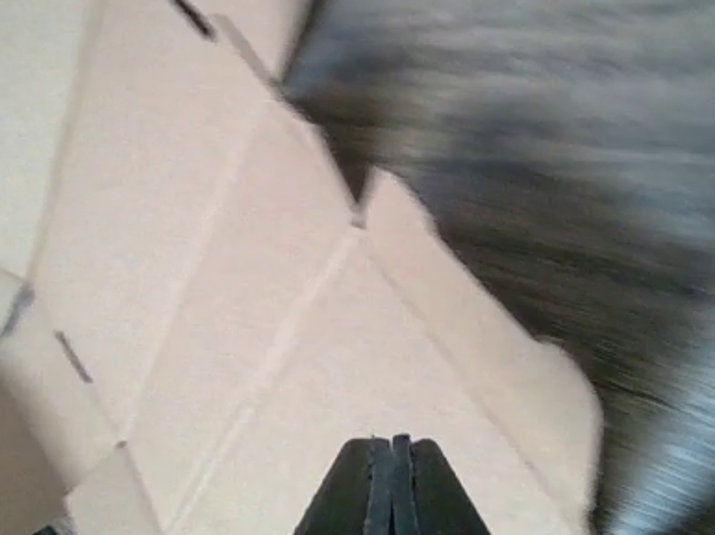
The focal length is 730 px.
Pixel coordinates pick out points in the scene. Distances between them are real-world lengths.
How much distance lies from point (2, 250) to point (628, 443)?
305 mm

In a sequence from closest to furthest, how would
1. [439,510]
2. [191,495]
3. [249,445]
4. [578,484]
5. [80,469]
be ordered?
[439,510] < [578,484] < [249,445] < [191,495] < [80,469]

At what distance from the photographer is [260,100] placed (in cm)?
20.8

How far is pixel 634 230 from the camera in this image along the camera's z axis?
0.13 metres

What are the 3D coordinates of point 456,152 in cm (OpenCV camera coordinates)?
(2.2, -2.5, 15.8)

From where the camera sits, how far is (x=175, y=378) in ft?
0.89

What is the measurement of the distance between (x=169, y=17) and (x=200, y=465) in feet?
0.51

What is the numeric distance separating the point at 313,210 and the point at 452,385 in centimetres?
6.2

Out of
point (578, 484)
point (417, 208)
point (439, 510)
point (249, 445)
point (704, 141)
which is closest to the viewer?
point (439, 510)

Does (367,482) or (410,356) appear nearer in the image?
(367,482)

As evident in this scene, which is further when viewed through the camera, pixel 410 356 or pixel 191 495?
pixel 191 495

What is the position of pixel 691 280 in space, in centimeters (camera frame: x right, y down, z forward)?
(5.8, 0.2, 12.3)

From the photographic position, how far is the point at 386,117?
0.17m

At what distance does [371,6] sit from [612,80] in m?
0.07

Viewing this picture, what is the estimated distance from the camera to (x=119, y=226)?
283mm

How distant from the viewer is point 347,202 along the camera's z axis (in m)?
0.19

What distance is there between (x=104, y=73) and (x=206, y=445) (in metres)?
0.14

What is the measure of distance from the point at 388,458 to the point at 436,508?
0.02 metres

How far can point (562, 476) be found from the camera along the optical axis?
0.485 ft

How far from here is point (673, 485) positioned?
0.13 metres

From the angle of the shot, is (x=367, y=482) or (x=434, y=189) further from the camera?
(x=434, y=189)

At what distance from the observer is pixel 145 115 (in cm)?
25.4

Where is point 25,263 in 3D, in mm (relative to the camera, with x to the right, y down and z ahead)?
(-158, -2, 346)
